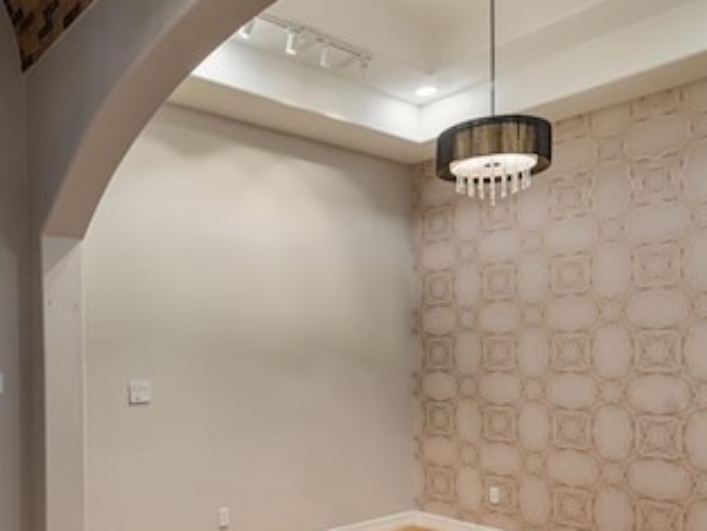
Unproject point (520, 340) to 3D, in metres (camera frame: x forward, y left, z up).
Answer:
(5.04, -1.21, -0.59)

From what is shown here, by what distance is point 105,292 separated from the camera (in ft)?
12.0

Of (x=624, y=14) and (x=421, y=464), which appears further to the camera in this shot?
(x=421, y=464)

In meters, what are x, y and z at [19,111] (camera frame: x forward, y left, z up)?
(3.41, 1.86, 0.85)

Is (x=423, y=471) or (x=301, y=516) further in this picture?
(x=423, y=471)

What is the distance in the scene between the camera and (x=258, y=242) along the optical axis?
4.56 metres

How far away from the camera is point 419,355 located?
5658mm

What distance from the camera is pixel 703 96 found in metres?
4.45

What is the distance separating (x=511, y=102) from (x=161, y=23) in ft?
9.74

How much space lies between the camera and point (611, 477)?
14.8ft

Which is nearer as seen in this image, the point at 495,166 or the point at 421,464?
the point at 495,166

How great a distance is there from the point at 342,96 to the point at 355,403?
90.9 inches

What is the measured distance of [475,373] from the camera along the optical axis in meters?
5.26

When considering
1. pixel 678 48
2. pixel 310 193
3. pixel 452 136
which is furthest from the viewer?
pixel 310 193

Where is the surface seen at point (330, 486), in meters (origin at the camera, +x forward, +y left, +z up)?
(4.77, 0.18, -1.71)

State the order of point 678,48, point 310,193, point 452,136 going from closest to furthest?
point 452,136, point 678,48, point 310,193

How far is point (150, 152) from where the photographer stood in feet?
13.1

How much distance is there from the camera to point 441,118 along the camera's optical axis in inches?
206

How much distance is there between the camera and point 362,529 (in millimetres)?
4942

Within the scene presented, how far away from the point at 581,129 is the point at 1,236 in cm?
389

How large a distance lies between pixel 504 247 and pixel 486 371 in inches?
38.1

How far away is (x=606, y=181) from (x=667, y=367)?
1289mm

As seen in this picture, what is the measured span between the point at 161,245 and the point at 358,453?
2309mm
